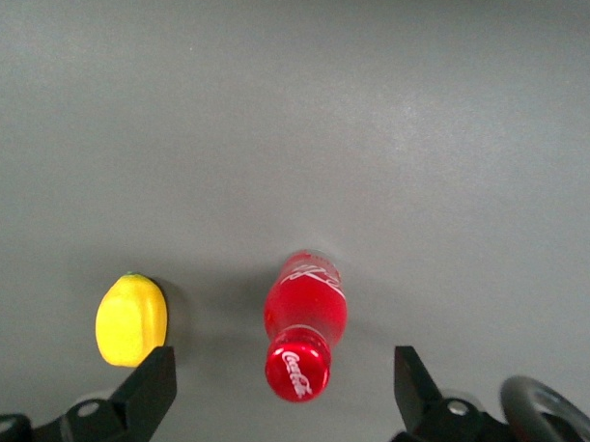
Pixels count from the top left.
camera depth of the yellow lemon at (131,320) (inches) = 11.7
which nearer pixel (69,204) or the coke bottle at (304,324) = coke bottle at (304,324)
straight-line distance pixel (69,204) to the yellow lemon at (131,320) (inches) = 4.9
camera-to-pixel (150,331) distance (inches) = 12.0
